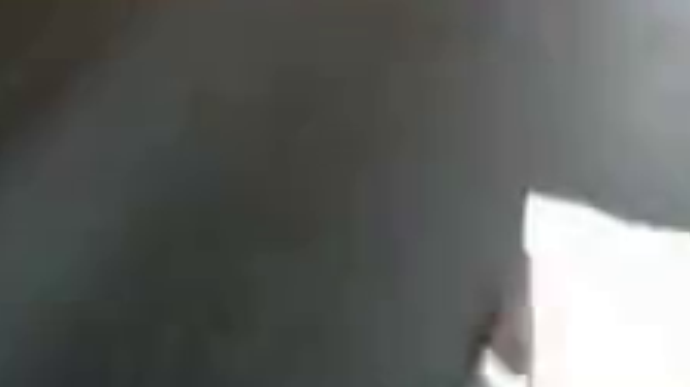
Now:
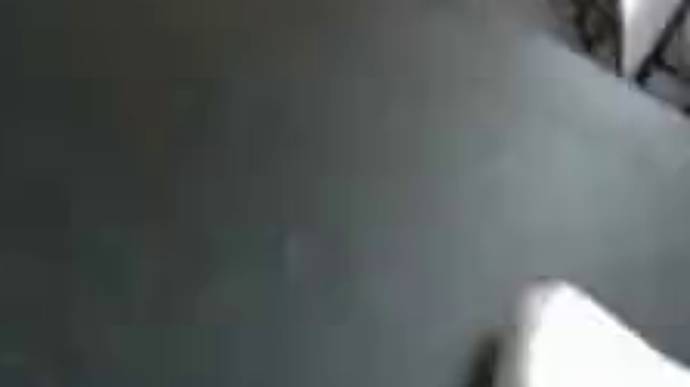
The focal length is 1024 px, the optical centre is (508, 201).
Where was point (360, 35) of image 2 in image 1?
[518, 45]
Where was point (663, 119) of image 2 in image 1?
out of view
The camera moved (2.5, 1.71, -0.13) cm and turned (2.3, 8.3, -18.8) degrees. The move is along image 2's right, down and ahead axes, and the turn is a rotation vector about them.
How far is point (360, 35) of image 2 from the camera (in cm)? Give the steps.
Same point in image 1: (518, 45)
Lens distortion: small
Without the rotation = (518, 45) rotated by (-2.3, -8.3, 18.8) degrees = (415, 73)
Shift in x = 415 − 360 = 55 px
Pixels from centre = 415 − 508 = -93 px
Depth = (focal length × move right − pixels from centre × move ahead) ÷ shift = (1024 × 2.5 − (-93) × (-0.13)) ÷ 55 = (2560 − 12.09) ÷ 55 = 2547.91 ÷ 55 = 46.3 cm
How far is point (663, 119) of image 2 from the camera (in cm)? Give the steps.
Same point in image 1: out of view, so can't triangulate
Depth ≈ 58.2 cm
